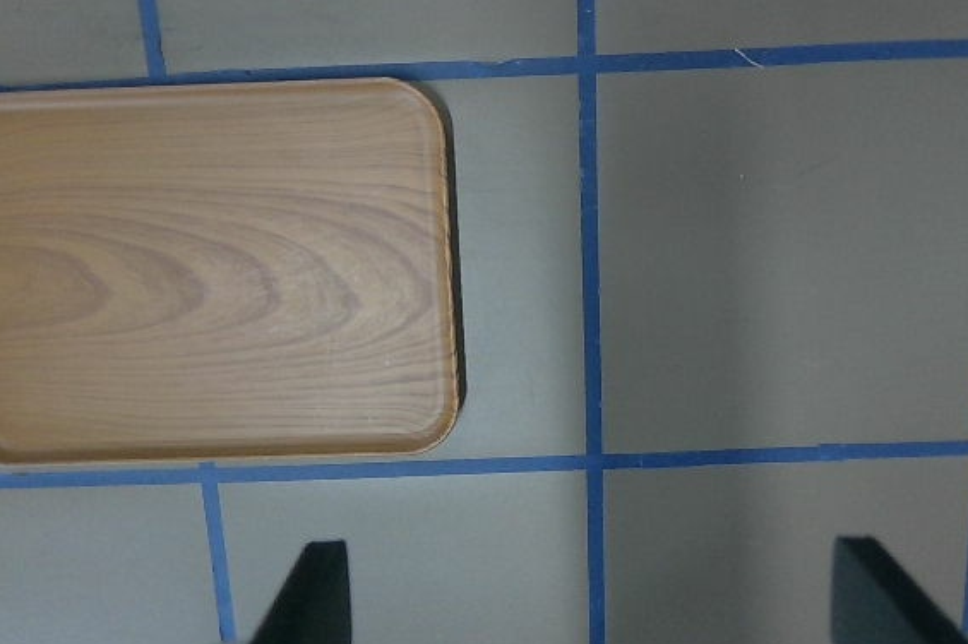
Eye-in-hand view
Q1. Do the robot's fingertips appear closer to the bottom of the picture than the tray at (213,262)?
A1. yes

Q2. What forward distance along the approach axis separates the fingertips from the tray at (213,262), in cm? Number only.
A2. 31

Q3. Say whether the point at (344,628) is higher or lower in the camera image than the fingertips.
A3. lower

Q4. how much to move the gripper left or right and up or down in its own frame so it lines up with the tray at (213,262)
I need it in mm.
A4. 199 to the left / 28 up

